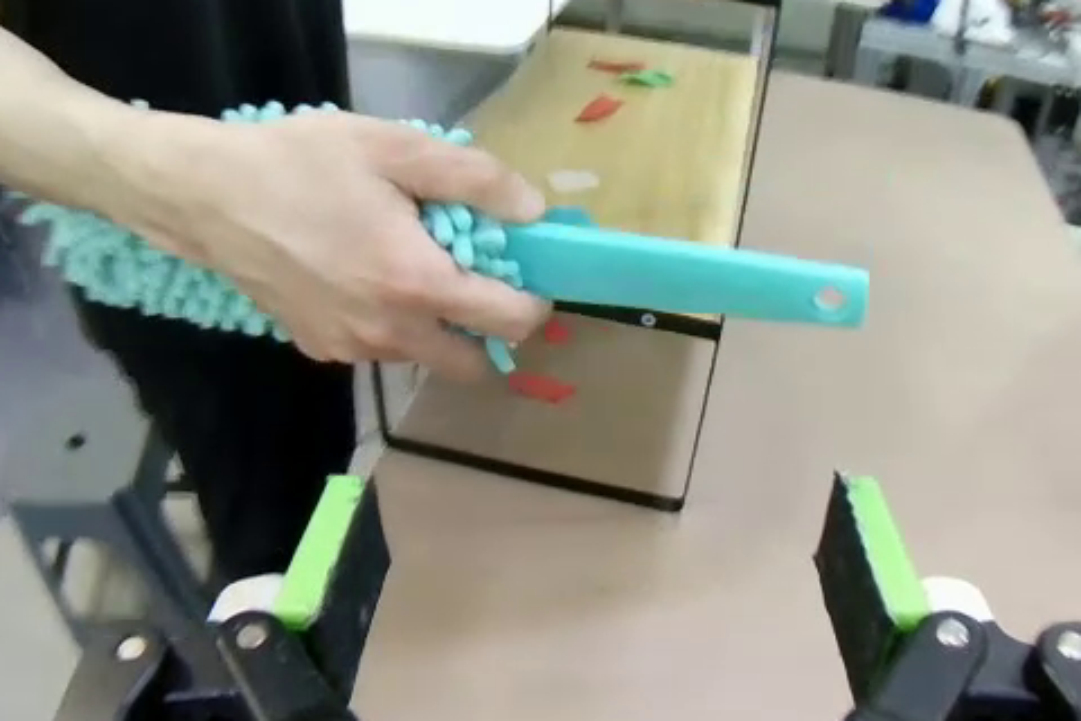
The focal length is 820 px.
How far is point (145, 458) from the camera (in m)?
1.047
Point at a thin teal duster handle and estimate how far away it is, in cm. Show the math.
Location: (588, 264)
Endpoints: (681, 311), (689, 244)
Size in the image = √((689 - 681)² + (311 - 244)²) = 67 px
Real size ≈ 2.5 cm
Distance from the camera = focal length × real size / size in the image = 820 × 2.5 / 67 = 30.6 cm
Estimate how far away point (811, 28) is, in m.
3.241
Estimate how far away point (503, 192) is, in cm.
28.6
